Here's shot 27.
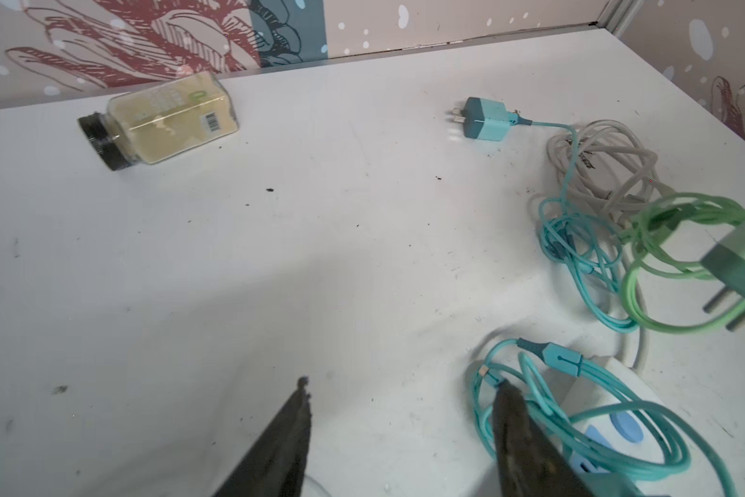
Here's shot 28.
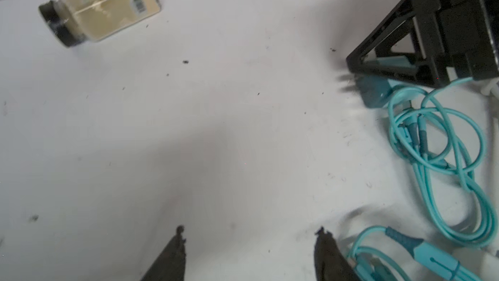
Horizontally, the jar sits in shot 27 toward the left.
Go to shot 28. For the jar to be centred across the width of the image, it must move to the right.
